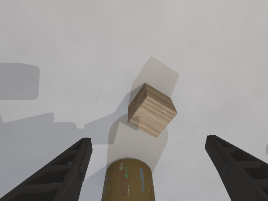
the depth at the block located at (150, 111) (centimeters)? Roughly 18.8 centimeters
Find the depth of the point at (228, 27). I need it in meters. Roughly 0.188 meters
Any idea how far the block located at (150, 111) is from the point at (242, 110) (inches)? Roughly 5.3 inches
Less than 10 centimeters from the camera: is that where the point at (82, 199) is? No
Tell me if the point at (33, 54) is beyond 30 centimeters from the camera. No
